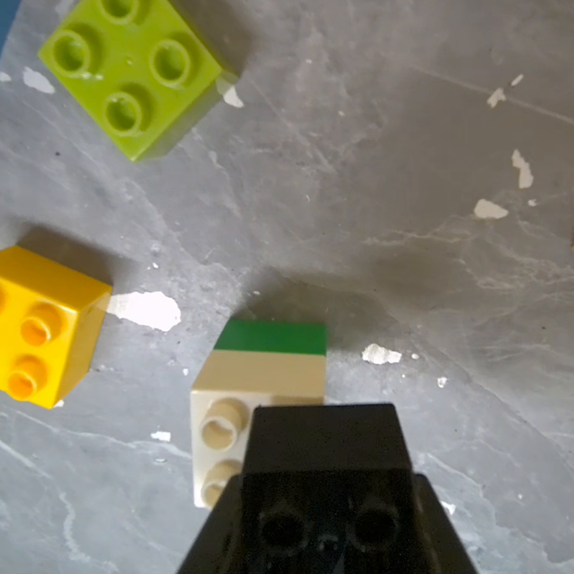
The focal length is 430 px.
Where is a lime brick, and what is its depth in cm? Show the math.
Position in the image: (133, 62)
Edges: (83, 107), (183, 19)
Size in the image = sqrt((183 - 83)^2 + (107 - 19)^2) = 133 px
Physical size: about 3.1 cm
Distance = focal length * physical size / size in the image = 430 * 3.1 / 133 = 10.0 cm
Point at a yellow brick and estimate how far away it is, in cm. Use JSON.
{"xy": [29, 311], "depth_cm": 11.7}
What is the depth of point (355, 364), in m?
0.143
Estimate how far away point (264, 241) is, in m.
0.134
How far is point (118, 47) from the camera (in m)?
0.101
